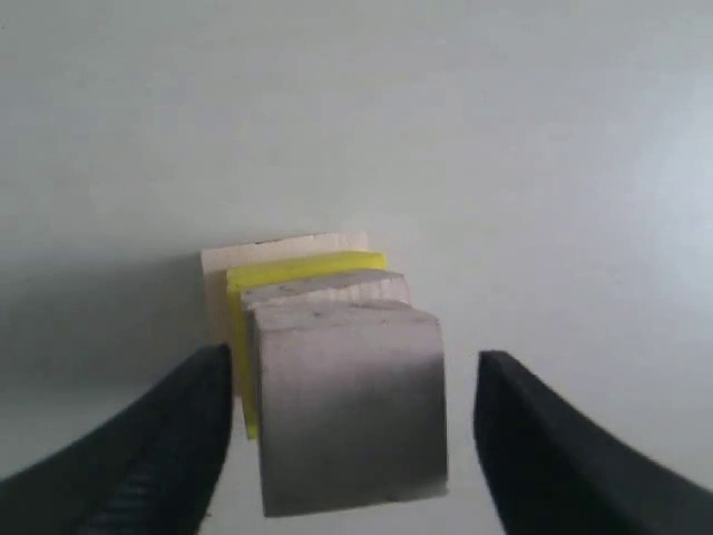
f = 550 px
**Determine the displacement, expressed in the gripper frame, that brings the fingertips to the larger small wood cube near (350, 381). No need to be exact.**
3 millimetres to the left, 5 millimetres up, 4 millimetres back.

